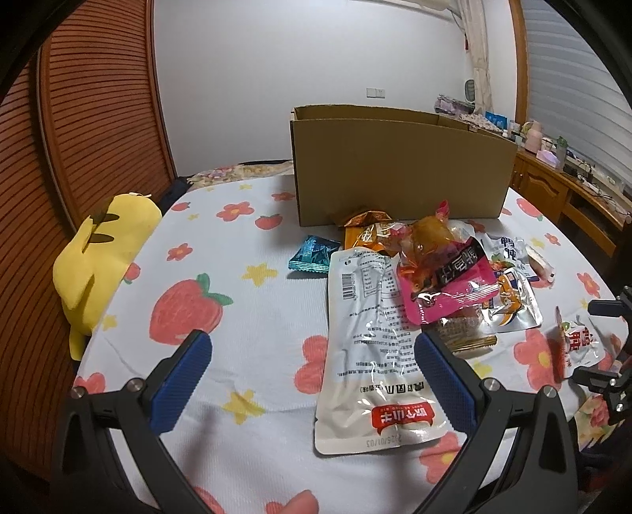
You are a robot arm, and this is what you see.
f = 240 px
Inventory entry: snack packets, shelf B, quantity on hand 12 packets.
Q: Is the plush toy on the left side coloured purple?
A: No, the plush toy is yellow.
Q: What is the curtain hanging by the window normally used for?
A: It is normally used to block light and give privacy at a window.
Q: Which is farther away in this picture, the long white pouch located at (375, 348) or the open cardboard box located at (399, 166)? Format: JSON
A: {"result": "open cardboard box"}
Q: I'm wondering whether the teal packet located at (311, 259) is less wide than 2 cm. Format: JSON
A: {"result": false}
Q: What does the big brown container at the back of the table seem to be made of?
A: Cardboard
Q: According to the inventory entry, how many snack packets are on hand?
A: The entry lists 12 packets on hand.
